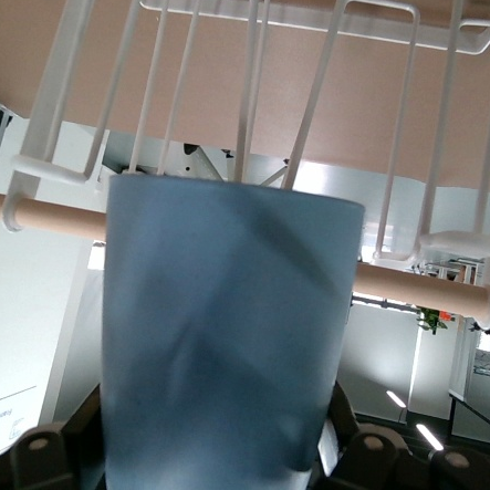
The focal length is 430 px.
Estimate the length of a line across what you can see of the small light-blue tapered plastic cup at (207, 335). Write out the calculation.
True size ≈ 6.2 cm
Opposite edges: (103, 331), (340, 342)
Size in the image = √((340 - 103)² + (342 - 331)²) = 237 px
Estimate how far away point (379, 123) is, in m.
0.430
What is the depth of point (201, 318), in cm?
9.5
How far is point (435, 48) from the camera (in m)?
0.269
